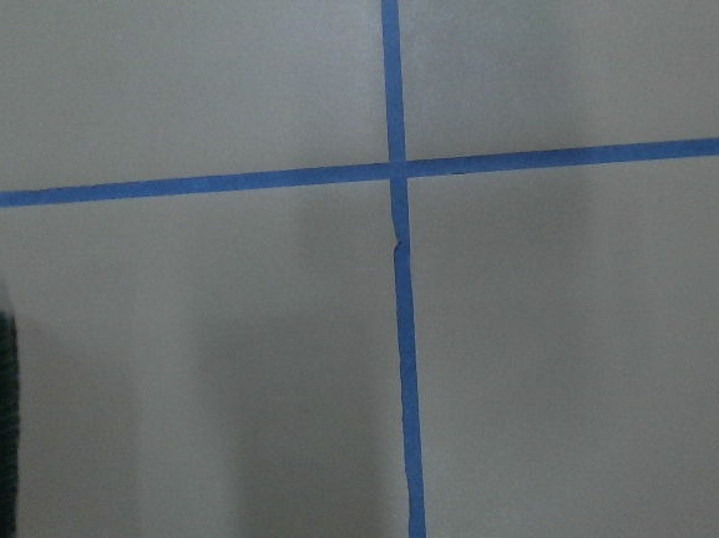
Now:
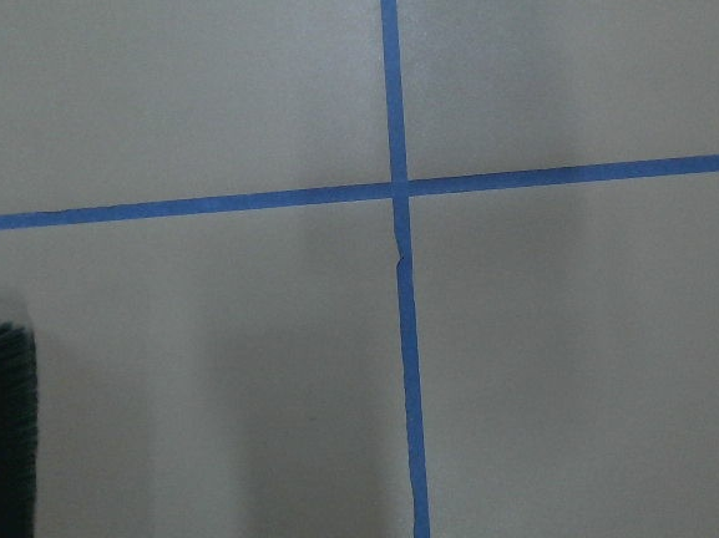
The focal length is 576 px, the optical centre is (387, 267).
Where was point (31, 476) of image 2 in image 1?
[12, 466]
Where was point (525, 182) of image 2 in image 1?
[530, 164]
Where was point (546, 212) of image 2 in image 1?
[552, 195]
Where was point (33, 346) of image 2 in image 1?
[13, 332]
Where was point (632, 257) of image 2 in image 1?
[641, 243]
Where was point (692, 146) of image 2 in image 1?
[707, 127]
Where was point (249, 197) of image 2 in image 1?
[239, 177]
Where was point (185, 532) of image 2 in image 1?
[171, 525]
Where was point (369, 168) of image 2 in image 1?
[366, 147]
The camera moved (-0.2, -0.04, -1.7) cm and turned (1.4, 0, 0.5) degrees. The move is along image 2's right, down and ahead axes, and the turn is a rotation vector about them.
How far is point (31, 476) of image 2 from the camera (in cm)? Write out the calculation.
In image 1: (12, 466)
Lens distortion: small
Corrected for the turn = (12, 466) rotated by (-1.4, 0, -0.5) degrees = (10, 485)
Parallax in x = 10 - 31 = -21 px
Pixels from centre = 10 - 387 = -377 px
Depth = (focal length × move right - pixels from centre × move ahead) / parallax = (576 × (-0.2) - (-377) × (-1.7)) / (-21) = (-115.2 - 640.9) / (-21) = -756.1 / (-21) = 36.0 cm
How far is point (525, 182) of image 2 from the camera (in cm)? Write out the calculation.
In image 1: (530, 164)
Lens distortion: small
Corrected for the turn = (530, 164) rotated by (-1.4, 0, -0.5) degrees = (529, 177)
Parallax in y = 177 - 182 = -5 px, too small to triangulate
Estimated depth ≈ 35.0 cm
